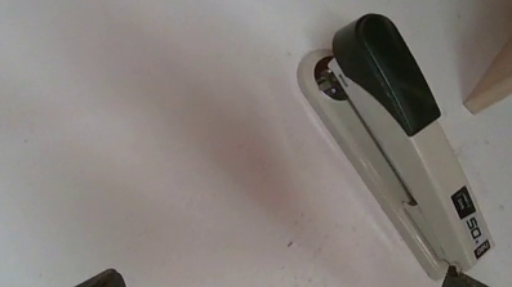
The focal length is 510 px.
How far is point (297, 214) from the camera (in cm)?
27.7
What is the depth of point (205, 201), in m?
0.259
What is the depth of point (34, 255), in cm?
22.5
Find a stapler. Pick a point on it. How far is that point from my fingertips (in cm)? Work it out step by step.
Where the fingertips would meet: at (281, 281), depth ≈ 14.9 cm
Stapler: at (363, 85), depth ≈ 25.8 cm
Forward = object depth − fingertip depth = 25.8 − 14.9 = 10.9 cm
Right of the fingertips ≈ 4.0 cm
Down from the fingertips ≈ -8.7 cm
Straight-line distance = √(forward² + right² + down²) = √(10.9² + 4.0² + (-8.7)²) = 14.5 cm
